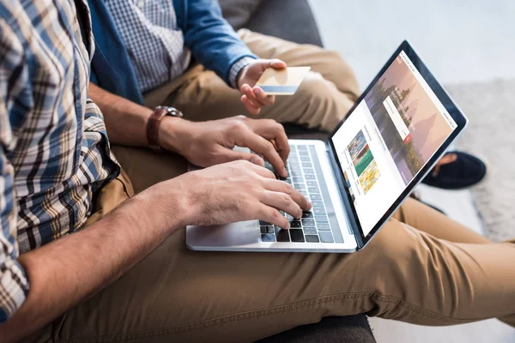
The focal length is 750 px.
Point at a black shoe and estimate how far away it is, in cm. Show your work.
Location: (458, 173)
Edge pixels: (422, 183), (484, 165)
Size in the image = √((484 − 422)² + (183 − 165)²) = 65 px
Actual size ≈ 14.0 cm
Depth = focal length × actual size ÷ size in the image = 750 × 14.0 ÷ 65 = 161.5 cm
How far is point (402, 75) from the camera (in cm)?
106.8
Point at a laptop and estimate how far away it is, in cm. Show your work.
Location: (356, 167)
Edge pixels: (194, 249), (444, 90)
Size in the image = √((444 − 194)² + (249 − 90)²) = 296 px
Actual size ≈ 40.5 cm
Depth = focal length × actual size ÷ size in the image = 750 × 40.5 ÷ 296 = 102.6 cm
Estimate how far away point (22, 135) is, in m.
0.834
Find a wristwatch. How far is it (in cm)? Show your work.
Location: (157, 122)
Edge pixels: (148, 140), (170, 106)
Size in the image = √((170 − 148)² + (140 − 106)²) = 40 px
Actual size ≈ 6.2 cm
Depth = focal length × actual size ÷ size in the image = 750 × 6.2 ÷ 40 = 116.2 cm
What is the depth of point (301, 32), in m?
1.578
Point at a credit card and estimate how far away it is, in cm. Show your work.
Location: (282, 80)
Edge pixels: (256, 85), (310, 69)
Size in the image = √((310 − 256)² + (85 − 69)²) = 56 px
Actual size ≈ 8.6 cm
Depth = focal length × actual size ÷ size in the image = 750 × 8.6 ÷ 56 = 115.2 cm
